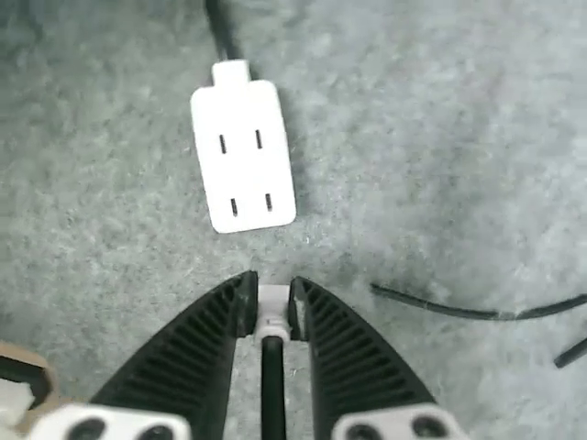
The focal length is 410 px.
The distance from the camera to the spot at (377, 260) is 17.9 centimeters.
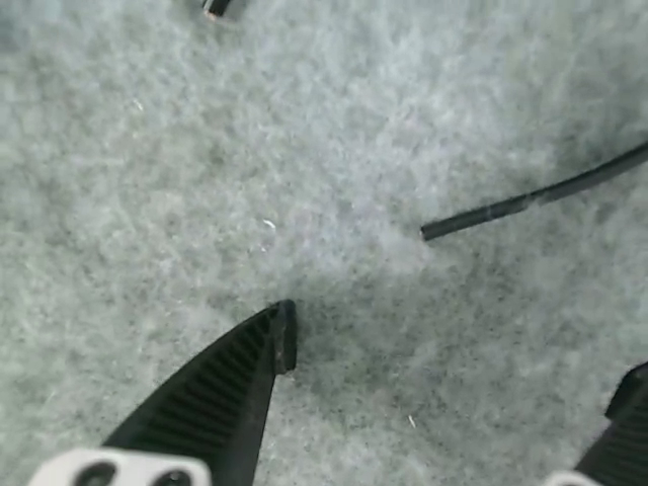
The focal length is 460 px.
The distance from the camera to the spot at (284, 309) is 11.3 centimeters.
